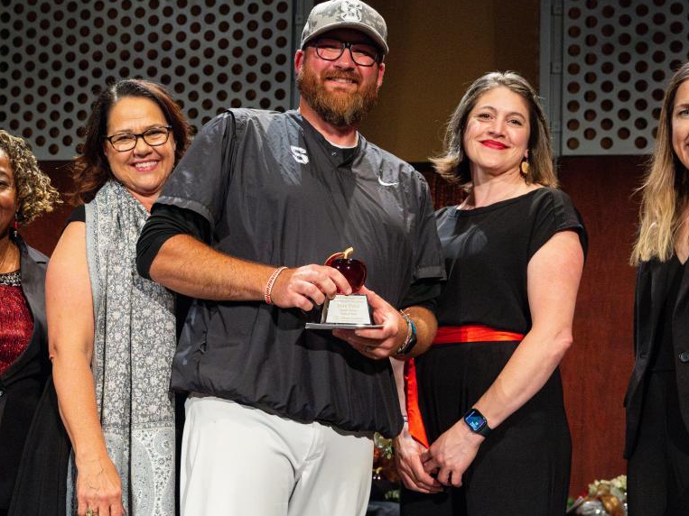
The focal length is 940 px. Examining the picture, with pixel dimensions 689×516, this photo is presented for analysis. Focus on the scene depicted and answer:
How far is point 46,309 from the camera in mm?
2559

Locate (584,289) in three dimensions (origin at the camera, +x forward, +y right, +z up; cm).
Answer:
(433, 110, -14)

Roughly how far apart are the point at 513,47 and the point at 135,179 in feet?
8.09

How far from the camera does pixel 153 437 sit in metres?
2.25

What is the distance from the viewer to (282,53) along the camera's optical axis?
4.54m

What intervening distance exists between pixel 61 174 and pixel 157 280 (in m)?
3.06

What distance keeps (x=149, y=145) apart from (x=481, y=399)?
1.07m

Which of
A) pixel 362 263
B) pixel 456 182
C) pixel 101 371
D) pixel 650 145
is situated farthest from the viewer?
pixel 650 145

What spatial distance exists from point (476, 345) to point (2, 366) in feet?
4.48

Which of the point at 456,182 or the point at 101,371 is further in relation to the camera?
the point at 456,182

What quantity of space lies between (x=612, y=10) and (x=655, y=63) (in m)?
0.31

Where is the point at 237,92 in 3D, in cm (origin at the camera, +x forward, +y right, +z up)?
(462, -52, 81)

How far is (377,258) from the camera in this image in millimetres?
2152

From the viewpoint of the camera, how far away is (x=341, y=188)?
2167 mm

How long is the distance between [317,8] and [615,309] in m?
2.56

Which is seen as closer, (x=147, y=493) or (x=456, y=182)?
(x=147, y=493)

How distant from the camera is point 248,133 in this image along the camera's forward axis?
214 cm

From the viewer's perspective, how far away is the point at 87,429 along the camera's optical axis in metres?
2.19

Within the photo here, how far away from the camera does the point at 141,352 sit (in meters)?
2.28

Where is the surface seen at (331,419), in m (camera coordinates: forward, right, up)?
(2.01, -0.03, -0.34)

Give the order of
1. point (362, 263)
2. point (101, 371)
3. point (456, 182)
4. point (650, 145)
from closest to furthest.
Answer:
point (362, 263)
point (101, 371)
point (456, 182)
point (650, 145)

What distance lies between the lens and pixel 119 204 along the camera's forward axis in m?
2.40

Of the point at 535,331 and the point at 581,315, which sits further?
the point at 581,315
